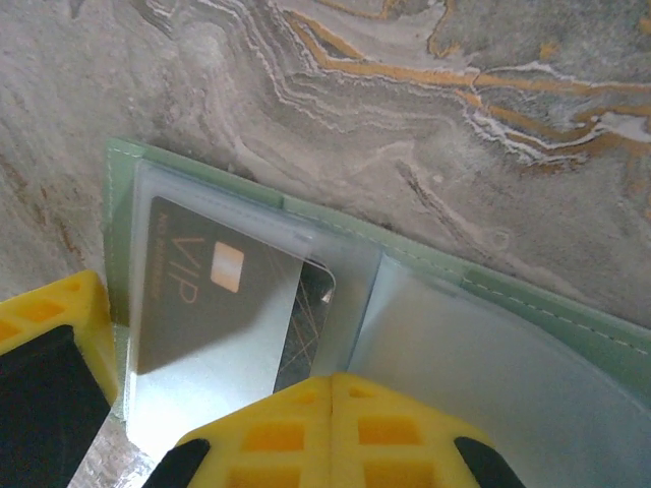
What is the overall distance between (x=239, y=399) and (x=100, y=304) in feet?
0.177

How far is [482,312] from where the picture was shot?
0.078m

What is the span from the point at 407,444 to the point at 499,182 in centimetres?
5.1

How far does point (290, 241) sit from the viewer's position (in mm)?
90

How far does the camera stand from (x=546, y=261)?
75 mm

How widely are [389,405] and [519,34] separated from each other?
0.235 feet

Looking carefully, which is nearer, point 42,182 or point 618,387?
point 618,387

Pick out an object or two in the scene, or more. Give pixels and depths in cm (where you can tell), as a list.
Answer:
- VIP card [204, 305]: 10.6 cm
- clear pocket [457, 356]

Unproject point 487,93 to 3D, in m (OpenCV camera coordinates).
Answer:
(0.030, -0.028, 0.074)

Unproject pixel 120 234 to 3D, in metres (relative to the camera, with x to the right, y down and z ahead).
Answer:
(-0.063, -0.003, 0.120)

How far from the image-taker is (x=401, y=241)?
0.278 feet

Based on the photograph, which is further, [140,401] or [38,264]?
[38,264]

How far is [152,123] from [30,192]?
0.240 ft

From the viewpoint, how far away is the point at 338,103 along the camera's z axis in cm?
8.7

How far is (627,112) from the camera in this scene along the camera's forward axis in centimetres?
6.5

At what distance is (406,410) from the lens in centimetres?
7.3

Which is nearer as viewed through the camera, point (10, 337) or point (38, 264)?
point (10, 337)

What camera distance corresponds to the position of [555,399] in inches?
2.96
